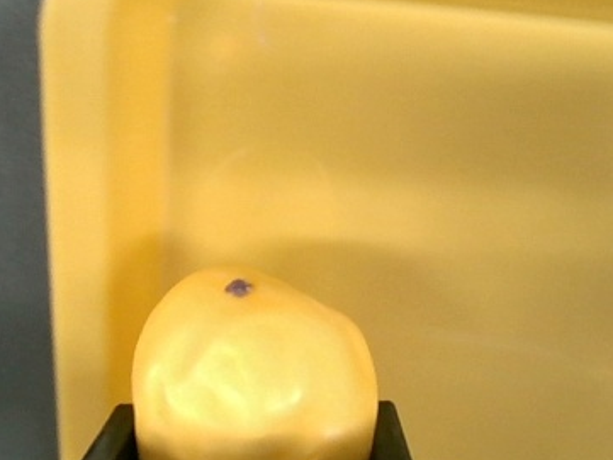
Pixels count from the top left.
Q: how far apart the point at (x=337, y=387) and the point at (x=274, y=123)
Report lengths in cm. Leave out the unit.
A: 7.5
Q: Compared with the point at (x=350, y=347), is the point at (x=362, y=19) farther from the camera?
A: yes
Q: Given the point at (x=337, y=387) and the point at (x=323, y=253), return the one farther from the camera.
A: point at (x=323, y=253)
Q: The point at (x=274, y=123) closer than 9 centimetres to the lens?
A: no
